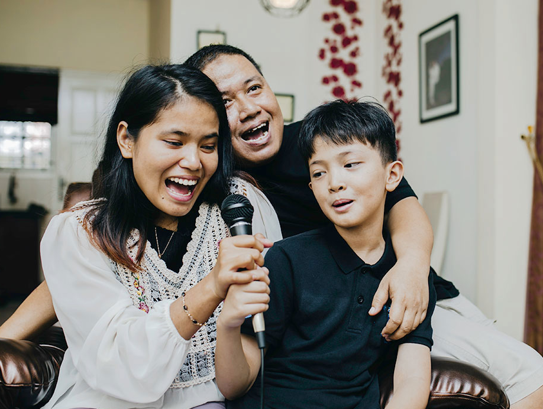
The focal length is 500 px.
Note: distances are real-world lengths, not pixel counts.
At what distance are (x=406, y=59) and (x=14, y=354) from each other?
3922 millimetres

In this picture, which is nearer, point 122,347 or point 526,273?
point 122,347

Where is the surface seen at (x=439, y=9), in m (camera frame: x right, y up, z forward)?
(1.29, 1.50, 3.86)

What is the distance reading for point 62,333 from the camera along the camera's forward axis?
163 cm

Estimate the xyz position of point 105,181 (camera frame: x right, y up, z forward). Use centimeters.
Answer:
(-44, 6, 134)

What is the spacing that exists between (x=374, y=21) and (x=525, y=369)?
4.07m

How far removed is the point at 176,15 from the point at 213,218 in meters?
3.45

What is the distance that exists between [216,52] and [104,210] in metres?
0.70

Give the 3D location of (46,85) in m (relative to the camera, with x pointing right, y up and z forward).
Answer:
(-2.78, 1.47, 6.27)

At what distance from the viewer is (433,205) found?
372 centimetres

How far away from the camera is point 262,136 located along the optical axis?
174 cm

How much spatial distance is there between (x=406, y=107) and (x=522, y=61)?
3.89 ft

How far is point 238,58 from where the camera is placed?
1.67 metres

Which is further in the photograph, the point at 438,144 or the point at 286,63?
the point at 286,63

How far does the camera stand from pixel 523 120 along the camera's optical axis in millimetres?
3262

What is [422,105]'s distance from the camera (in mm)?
4105

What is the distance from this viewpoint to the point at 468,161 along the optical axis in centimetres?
351

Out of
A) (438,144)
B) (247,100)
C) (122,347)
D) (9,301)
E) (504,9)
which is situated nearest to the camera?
(122,347)

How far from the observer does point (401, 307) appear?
114 cm

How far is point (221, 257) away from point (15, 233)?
5200 millimetres

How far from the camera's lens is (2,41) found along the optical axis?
6.07 meters

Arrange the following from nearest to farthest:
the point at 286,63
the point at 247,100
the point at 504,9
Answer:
the point at 247,100, the point at 504,9, the point at 286,63

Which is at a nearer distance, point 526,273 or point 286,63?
point 526,273
